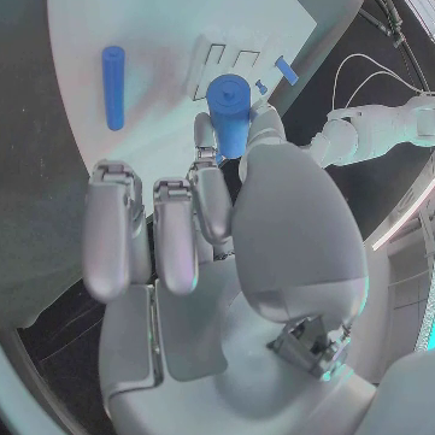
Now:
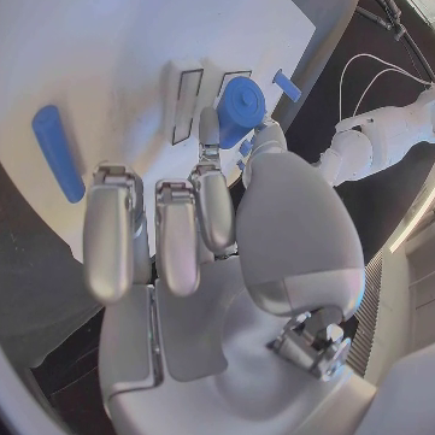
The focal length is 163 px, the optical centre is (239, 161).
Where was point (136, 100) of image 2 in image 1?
[174, 58]
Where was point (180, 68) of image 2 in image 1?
[210, 40]
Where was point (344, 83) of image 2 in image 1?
[339, 78]
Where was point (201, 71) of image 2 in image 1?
[224, 46]
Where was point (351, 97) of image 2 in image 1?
[344, 90]
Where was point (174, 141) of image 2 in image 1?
[195, 98]
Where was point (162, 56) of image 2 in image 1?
[198, 29]
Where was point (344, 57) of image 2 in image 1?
[342, 53]
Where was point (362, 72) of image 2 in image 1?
[356, 71]
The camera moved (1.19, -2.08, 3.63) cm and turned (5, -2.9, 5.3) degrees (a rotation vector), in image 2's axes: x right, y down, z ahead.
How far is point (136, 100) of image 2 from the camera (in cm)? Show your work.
Match in image 1: (174, 58)
Lens distortion: too large to triangulate
Depth ≈ 8.7 cm
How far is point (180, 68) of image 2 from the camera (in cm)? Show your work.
Match in image 1: (210, 40)
Lens distortion: too large to triangulate
Depth ≈ 9.2 cm
